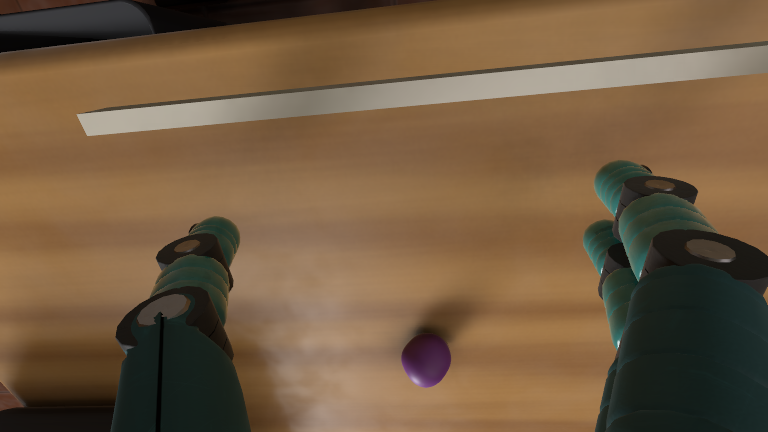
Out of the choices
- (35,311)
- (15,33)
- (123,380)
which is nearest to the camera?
(123,380)

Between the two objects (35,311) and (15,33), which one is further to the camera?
(15,33)

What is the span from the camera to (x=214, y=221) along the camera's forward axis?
4.97 inches

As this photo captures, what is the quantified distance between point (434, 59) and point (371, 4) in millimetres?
769

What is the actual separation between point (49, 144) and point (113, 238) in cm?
5.2

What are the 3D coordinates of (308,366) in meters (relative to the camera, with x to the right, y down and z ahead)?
(-0.049, 0.098, 0.218)

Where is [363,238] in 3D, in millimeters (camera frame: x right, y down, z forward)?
(-10, 11, 171)

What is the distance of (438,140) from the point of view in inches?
5.77

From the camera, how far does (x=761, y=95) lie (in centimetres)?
13.2

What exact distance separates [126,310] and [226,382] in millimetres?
187

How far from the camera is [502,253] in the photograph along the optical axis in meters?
0.17

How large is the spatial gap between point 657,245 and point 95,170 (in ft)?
0.71

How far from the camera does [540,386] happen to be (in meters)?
0.22

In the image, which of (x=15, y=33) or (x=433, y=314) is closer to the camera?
(x=433, y=314)

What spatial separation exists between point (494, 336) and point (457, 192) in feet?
0.32

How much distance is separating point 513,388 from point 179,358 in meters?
0.21

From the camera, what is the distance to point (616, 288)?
0.10 metres

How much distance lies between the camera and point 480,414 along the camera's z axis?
23.2 cm

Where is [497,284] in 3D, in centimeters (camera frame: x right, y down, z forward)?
(6.1, 3.7, 18.1)

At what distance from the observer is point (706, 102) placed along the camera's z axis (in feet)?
0.44

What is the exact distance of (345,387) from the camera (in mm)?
226

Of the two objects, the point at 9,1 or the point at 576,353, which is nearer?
the point at 576,353

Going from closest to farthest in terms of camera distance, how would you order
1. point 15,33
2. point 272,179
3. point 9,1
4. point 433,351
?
1. point 272,179
2. point 433,351
3. point 15,33
4. point 9,1
